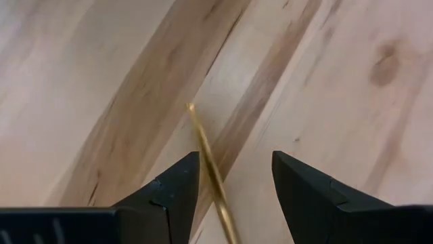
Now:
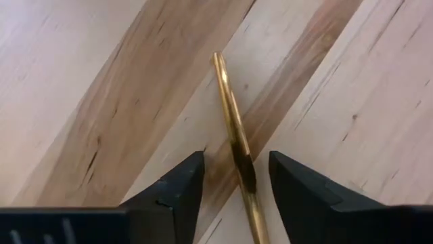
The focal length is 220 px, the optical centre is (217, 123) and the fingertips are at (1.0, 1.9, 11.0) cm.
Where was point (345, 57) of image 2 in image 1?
[284, 96]
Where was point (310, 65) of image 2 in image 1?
[259, 104]
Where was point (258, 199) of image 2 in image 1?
[230, 214]
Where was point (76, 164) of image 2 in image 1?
[81, 193]
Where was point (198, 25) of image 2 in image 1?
[173, 80]
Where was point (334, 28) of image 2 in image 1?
[274, 77]
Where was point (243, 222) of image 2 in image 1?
[220, 234]
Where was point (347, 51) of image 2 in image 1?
[285, 92]
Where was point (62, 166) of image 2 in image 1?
[69, 196]
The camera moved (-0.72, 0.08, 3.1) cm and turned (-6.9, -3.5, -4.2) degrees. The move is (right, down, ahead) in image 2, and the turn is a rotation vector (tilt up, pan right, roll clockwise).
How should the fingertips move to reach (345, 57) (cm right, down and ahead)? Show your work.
Match in image 1: (284, 96)
Lens distortion: small
Corrected for the turn = (284, 96) rotated by (6.9, 3.5, 4.2) degrees = (303, 73)
Disparity in x = 303 - 345 = -42 px
Pixels from centre = 303 - 217 = 86 px
Depth = (focal length × move right - pixels from centre × move ahead) / disparity = (220 × (-0.72) - 86 × 3.1) / (-42) = (-158.4 - 266.6) / (-42) = -425 / (-42) = 10.1 cm
Right of the camera = (x - centre x) × depth / focal length = (345 - 217) × 10.1 / 220 = 5.9 cm
Down from the camera = (y - centre y) × depth / focal length = (57 - 123) × 10.1 / 220 = -3.0 cm
From the fingertips = (right, down, depth) - fingertips = (5.9, -3.0, 10.1) - (1.0, 1.9, 11.0) = (4.9, -4.9, -0.9) cm
Between the fingers? no
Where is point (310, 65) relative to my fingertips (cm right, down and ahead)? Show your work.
Match in image 1: (259, 104)
Lens distortion: small
Corrected for the turn = (259, 104) rotated by (6.9, 3.5, 4.2) degrees = (276, 80)
Disparity in x = 276 - 310 = -34 px
Pixels from centre = 276 - 217 = 59 px
Depth = (focal length × move right - pixels from centre × move ahead) / disparity = (220 × (-0.72) - 59 × 3.1) / (-34) = (-158.4 - 182.9) / (-34) = -341.3 / (-34) = 10.0 cm
Right of the camera = (x - centre x) × depth / focal length = (310 - 217) × 10.0 / 220 = 4.2 cm
Down from the camera = (y - centre y) × depth / focal length = (65 - 123) × 10.0 / 220 = -2.6 cm
From the fingertips = (right, down, depth) - fingertips = (4.2, -2.6, 10.0) - (1.0, 1.9, 11.0) = (3.2, -4.5, -1.0) cm
Between the fingers? no
